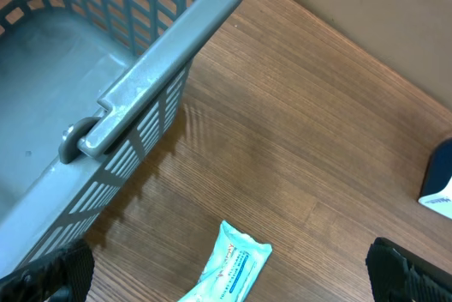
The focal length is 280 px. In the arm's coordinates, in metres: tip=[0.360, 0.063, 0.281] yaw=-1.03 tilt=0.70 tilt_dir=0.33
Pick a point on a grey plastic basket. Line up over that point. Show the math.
Grey plastic basket: at (55, 71)
Going straight down, the gripper lands at: (191, 228)
Gap right in the image ≈ -0.186 m
Gap up in the image ≈ 0.195 m
Image right, in the arm's axes = (cos(yaw), sin(yaw)) = (cos(-1.03), sin(-1.03)) = (0.515, -0.857)
Image up, in the arm's axes = (-sin(yaw), cos(yaw)) = (0.857, 0.515)
Move = gap right × image right + gap up × image up = -0.186 × (0.515, -0.857) + 0.195 × (0.857, 0.515) = (0.071, 0.260) m
Target = tip + move = (0.360, 0.063) + (0.071, 0.260) = (0.431, 0.323) m
Distance to move = √(0.071² + 0.260²) = 0.270 m
Lined up before the move (within 0.02 m)? 0.270 ≥ 0.02, so no
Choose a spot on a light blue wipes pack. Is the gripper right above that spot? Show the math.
Light blue wipes pack: at (240, 256)
Going straight down, the gripper lands at: (191, 228)
Gap right in the image ≈ 0.063 m
Gap up in the image ≈ -0.034 m
Image right, in the arm's axes = (cos(yaw), sin(yaw)) = (cos(-1.03), sin(-1.03)) = (0.515, -0.857)
Image up, in the arm's axes = (-sin(yaw), cos(yaw)) = (0.857, 0.515)
Move = gap right × image right + gap up × image up = 0.063 × (0.515, -0.857) + (-0.034) × (0.857, 0.515) = (0.003, -0.072) m
Target = tip + move = (0.360, 0.063) + (0.003, -0.072) = (0.363, -0.009) m
Distance to move = √(0.003² + (-0.072)²) = 0.072 m
Lined up (within 0.02 m)? 0.072 ≥ 0.02, so no
